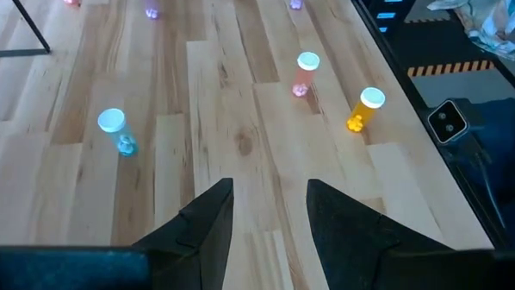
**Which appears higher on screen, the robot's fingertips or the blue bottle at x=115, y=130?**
the blue bottle at x=115, y=130

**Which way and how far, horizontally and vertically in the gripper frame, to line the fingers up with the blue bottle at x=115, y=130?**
left 5.9 in, down 1.2 in

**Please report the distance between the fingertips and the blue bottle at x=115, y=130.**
~9.2 in

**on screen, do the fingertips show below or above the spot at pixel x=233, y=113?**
below

